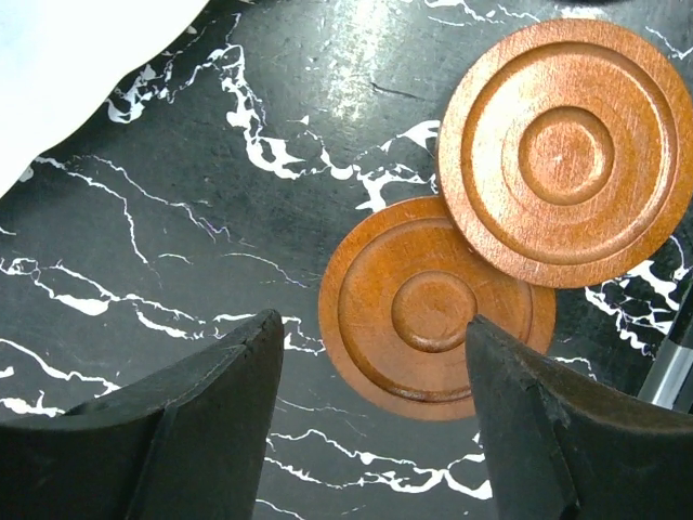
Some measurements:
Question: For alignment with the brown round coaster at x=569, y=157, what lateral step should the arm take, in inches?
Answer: 3.2 inches right

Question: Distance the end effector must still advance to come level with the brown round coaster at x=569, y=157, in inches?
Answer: 2.9 inches

